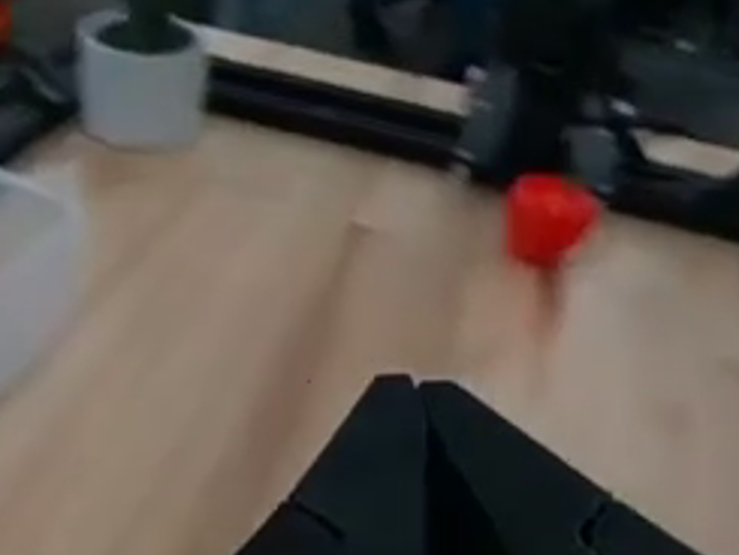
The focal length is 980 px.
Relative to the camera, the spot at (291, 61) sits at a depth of 36.8 inches.
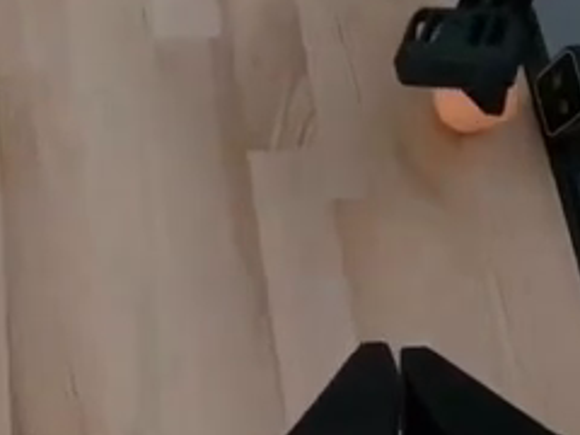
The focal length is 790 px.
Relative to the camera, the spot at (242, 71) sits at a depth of 19.4 inches.
